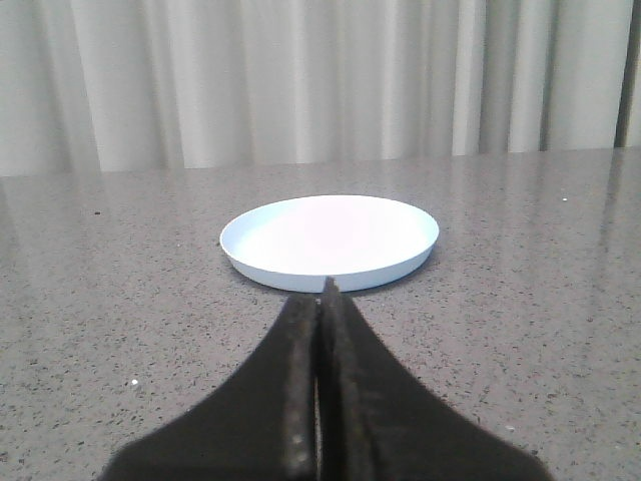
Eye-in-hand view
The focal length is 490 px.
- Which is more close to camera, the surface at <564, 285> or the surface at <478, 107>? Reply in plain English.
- Of the surface at <564, 285> and the surface at <478, 107>, the lower depth value goes to the surface at <564, 285>.
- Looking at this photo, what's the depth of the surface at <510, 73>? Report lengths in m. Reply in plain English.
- The camera is separated from the surface at <510, 73> by 0.731 m.
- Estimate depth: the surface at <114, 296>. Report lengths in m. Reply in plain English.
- The surface at <114, 296> is at a depth of 0.364 m.
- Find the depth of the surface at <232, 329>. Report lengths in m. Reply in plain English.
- The range from the camera to the surface at <232, 329> is 0.313 m.
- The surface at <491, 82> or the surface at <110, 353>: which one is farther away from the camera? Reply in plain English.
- Comparing the surface at <491, 82> with the surface at <110, 353>, the object at greater depth is the surface at <491, 82>.
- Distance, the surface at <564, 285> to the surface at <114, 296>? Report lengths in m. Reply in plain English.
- Measured in 3D, the distance from the surface at <564, 285> to the surface at <114, 296> is 0.323 m.
